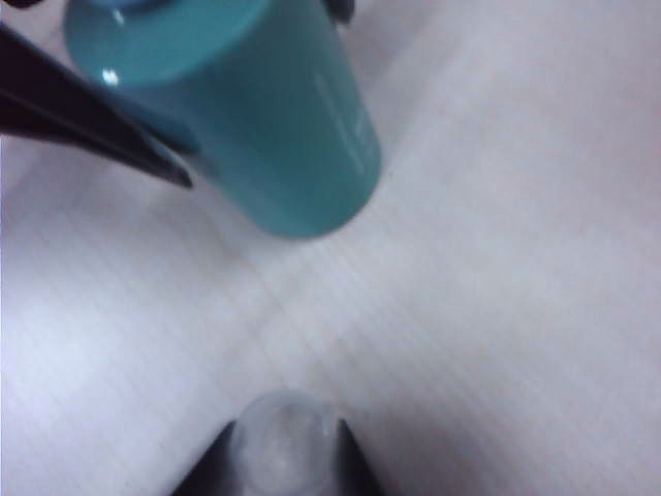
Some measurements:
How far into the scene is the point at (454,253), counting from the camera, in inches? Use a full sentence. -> Seen from the camera, the point at (454,253) lies at a depth of 5.0 in.
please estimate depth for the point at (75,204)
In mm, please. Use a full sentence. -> The camera sees the point at (75,204) at a depth of 174 mm.
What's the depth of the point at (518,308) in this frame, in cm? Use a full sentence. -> The estimated depth of the point at (518,308) from the camera is 11.8 cm.
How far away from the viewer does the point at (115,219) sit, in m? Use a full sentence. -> The point at (115,219) is at a depth of 0.166 m.
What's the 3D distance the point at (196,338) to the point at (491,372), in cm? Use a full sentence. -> The distance from the point at (196,338) to the point at (491,372) is 8.4 cm.
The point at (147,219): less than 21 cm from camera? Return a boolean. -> True
